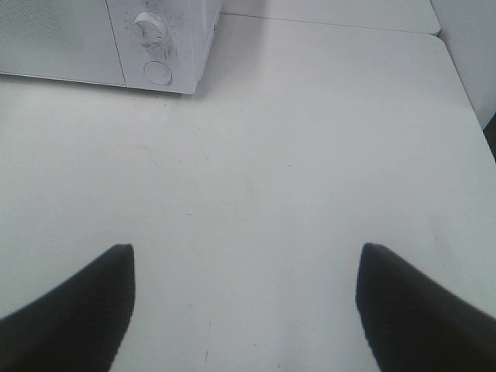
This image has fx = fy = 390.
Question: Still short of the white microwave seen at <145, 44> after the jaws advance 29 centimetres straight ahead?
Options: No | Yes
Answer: Yes

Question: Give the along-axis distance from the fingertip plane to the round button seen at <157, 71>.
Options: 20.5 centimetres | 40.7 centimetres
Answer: 40.7 centimetres

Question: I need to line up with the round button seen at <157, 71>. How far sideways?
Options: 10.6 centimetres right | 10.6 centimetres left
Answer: 10.6 centimetres left

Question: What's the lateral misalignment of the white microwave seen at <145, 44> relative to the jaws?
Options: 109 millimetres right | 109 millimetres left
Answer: 109 millimetres left

